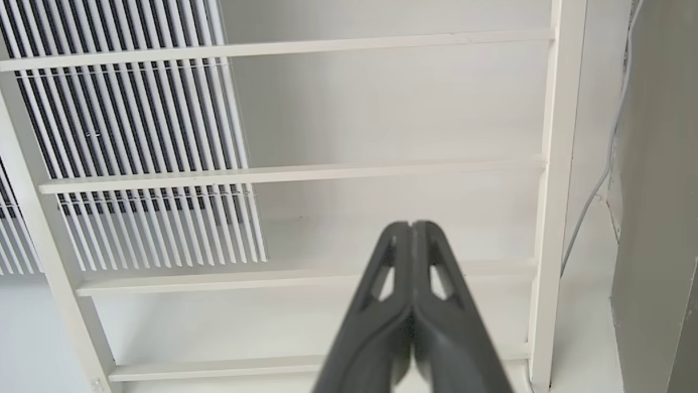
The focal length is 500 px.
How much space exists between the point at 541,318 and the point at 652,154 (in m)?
0.34

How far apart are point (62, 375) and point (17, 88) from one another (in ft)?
2.01

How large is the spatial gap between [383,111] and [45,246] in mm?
659

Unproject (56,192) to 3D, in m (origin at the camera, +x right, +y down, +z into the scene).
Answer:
(-0.501, -0.007, 0.893)

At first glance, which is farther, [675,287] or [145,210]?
[145,210]

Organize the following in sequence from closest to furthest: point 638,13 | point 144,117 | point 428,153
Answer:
point 638,13 < point 144,117 < point 428,153

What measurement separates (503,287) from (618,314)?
23.2 cm

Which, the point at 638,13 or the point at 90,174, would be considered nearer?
the point at 638,13

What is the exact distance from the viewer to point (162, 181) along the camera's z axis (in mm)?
900

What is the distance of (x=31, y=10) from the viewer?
0.80 m

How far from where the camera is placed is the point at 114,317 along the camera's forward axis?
106.3 cm

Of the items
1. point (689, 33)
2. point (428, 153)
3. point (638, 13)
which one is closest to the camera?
point (689, 33)

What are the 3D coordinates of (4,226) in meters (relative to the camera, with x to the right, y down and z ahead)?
(-0.729, 0.063, 1.102)

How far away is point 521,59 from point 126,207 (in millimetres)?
802

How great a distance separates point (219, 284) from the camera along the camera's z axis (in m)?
0.92

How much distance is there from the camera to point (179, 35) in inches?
32.31

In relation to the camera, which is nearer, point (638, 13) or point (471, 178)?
point (638, 13)

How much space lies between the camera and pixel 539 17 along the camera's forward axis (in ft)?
2.94

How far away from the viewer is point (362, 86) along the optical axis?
3.217 ft

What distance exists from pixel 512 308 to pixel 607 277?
21.7 centimetres

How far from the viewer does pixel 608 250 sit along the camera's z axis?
100.7 centimetres

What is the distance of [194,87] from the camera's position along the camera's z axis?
0.85 meters

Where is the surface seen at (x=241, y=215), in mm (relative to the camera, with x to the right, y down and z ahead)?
(-201, 35, 960)
